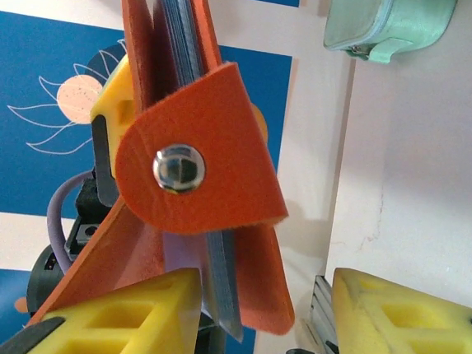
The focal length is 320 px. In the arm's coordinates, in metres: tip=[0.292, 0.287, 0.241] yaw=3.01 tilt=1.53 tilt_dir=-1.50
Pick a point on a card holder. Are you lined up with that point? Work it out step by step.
Card holder: pixel (222, 135)
Spot straight below the gripper: right of the image
Offset right in the image: about 0.046 m (measured parallel to the ground, though from here the point appears left of the landing spot)
Offset up in the image: about 0.003 m
Image right, in the arm's axes = (cos(yaw), sin(yaw)) = (cos(3.01), sin(3.01)) = (-0.991, 0.131)
Image up, in the arm's axes = (-sin(yaw), cos(yaw)) = (-0.131, -0.991)
Move = offset right * image right + offset up * image up = 0.046 * (-0.991, 0.131) + 0.003 * (-0.131, -0.991) = (-0.046, 0.003) m
New position = tip + move = (0.292, 0.287) + (-0.046, 0.003) = (0.246, 0.290) m
Distance to move = sqrt((-0.046)^2 + 0.003^2) = 0.046 m
Lined up (within 0.02 m)? 0.046 >= 0.02, so no
